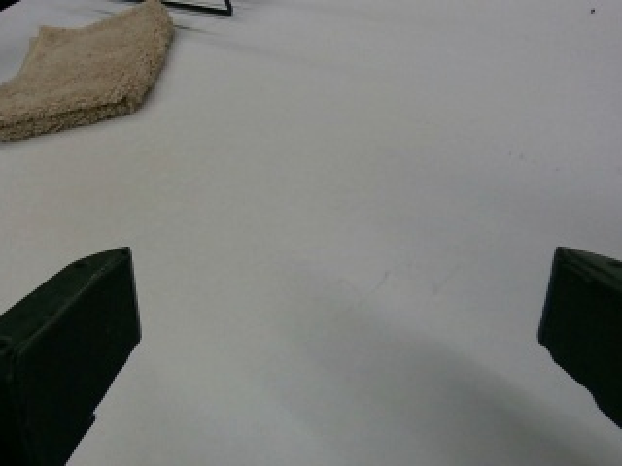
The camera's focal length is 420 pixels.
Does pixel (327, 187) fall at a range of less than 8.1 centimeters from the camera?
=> no
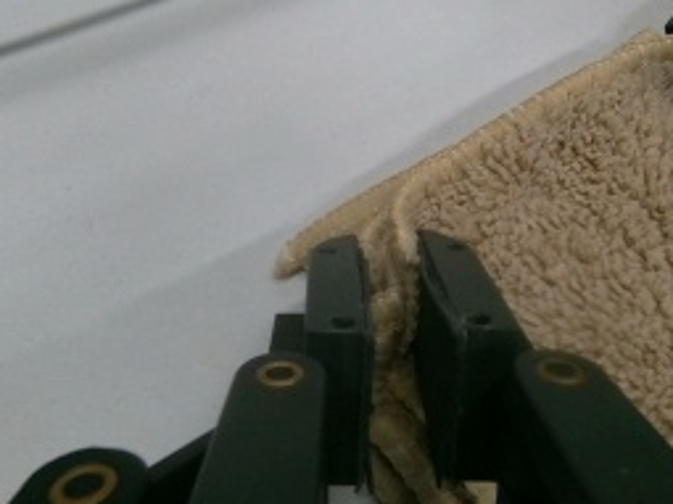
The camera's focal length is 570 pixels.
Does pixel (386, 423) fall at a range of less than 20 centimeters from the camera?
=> yes
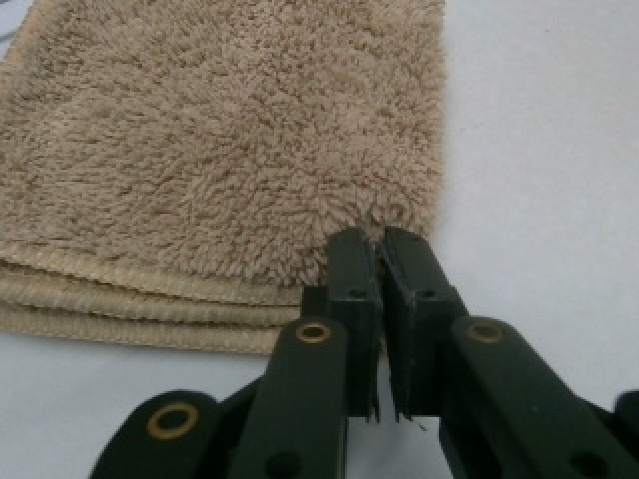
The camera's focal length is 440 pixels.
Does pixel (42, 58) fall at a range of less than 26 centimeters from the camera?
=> yes
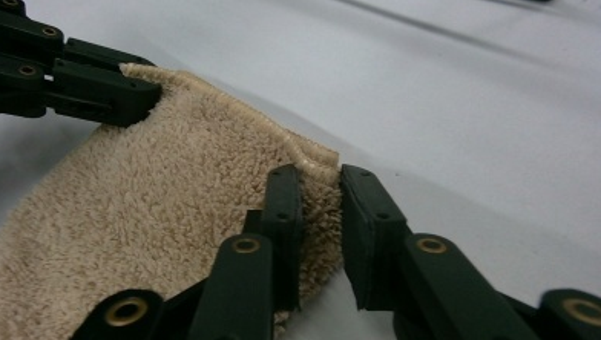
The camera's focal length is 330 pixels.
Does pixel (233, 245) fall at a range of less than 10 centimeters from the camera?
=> yes
